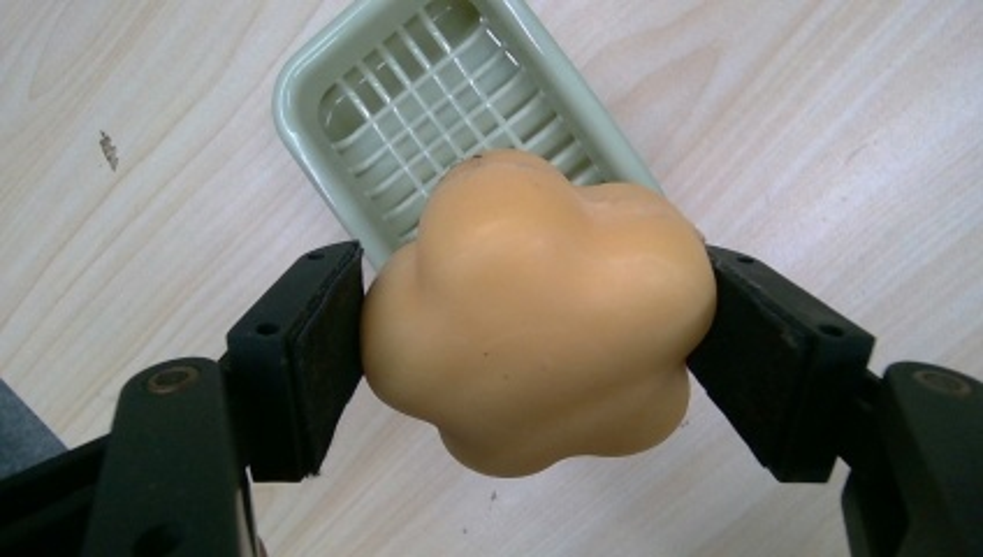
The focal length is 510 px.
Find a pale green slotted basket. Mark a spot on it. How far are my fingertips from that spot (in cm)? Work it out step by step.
Where the fingertips would meet: pixel (536, 287), depth ≈ 11.2 cm
Pale green slotted basket: pixel (432, 82), depth ≈ 17.2 cm
Forward = object depth - fingertip depth = 17.2 - 11.2 = 6.0 cm
Right of the fingertips ≈ -3.0 cm
Down from the fingertips ≈ -6.9 cm
Straight-line distance = √(forward² + right² + down²) = √(6.0² + (-3.0)² + (-6.9)²) = 9.6 cm
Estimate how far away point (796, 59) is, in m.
0.169
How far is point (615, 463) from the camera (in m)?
0.190
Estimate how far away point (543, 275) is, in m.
0.075
